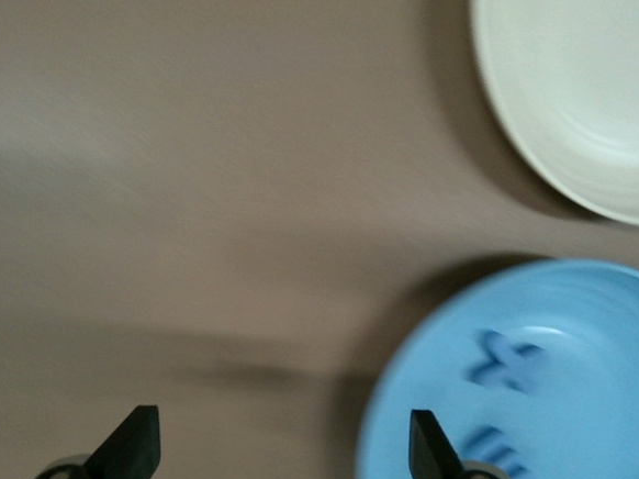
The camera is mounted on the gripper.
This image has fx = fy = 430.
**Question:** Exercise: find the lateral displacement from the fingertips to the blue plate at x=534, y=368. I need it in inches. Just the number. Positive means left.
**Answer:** -5

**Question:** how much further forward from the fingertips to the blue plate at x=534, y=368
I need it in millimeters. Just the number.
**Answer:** 60

